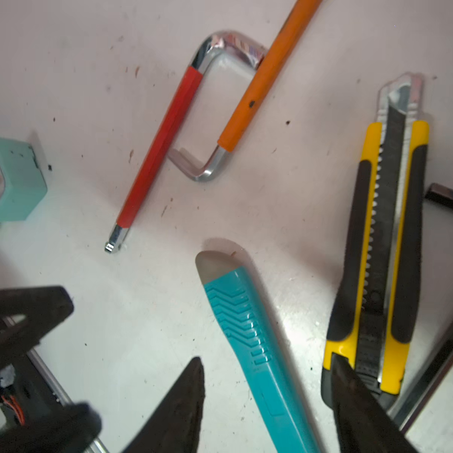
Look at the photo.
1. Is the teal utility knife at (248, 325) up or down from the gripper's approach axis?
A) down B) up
A
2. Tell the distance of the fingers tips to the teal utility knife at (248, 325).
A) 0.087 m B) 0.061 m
B
